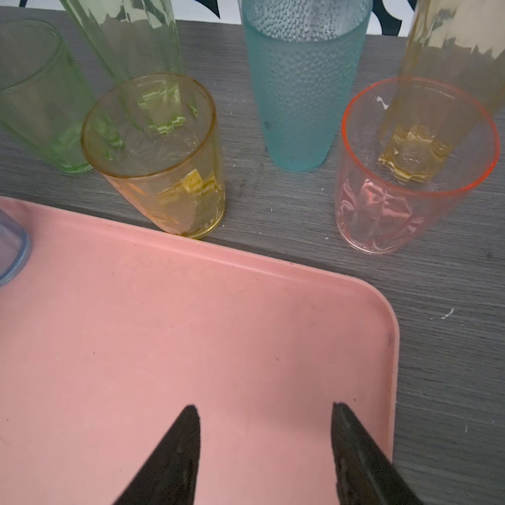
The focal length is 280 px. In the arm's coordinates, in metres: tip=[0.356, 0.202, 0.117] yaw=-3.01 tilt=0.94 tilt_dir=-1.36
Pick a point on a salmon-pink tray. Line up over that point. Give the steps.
Salmon-pink tray: at (139, 321)
Spot straight below the gripper: (281, 412)
Offset right in the image ≈ -0.105 m
Offset up in the image ≈ 0.058 m
Image right, in the arm's axes = (cos(yaw), sin(yaw)) = (cos(-3.01), sin(-3.01)) = (-0.991, -0.131)
Image up, in the arm's axes = (-sin(yaw), cos(yaw)) = (0.131, -0.991)
Move = offset right × image right + offset up × image up = -0.105 × (-0.991, -0.131) + 0.058 × (0.131, -0.991) = (0.112, -0.044) m
Target = tip + move = (0.356, 0.202) + (0.112, -0.044) = (0.468, 0.158) m
Distance to move = √(0.112² + (-0.044)²) = 0.120 m
Already lined up (within 0.02 m)? 0.120 ≥ 0.02, so no
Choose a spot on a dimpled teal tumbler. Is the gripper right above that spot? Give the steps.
Dimpled teal tumbler: at (296, 83)
Spot straight below the gripper: (281, 412)
Offset right in the image ≈ 0.020 m
Offset up in the image ≈ 0.175 m
Image right, in the arm's axes = (cos(yaw), sin(yaw)) = (cos(-3.01), sin(-3.01)) = (-0.991, -0.131)
Image up, in the arm's axes = (-sin(yaw), cos(yaw)) = (0.131, -0.991)
Move = offset right × image right + offset up × image up = 0.020 × (-0.991, -0.131) + 0.175 × (0.131, -0.991) = (0.003, -0.176) m
Target = tip + move = (0.356, 0.202) + (0.003, -0.176) = (0.359, 0.026) m
Distance to move = √(0.003² + (-0.176)²) = 0.176 m
Lined up (within 0.02 m)? 0.176 ≥ 0.02, so no
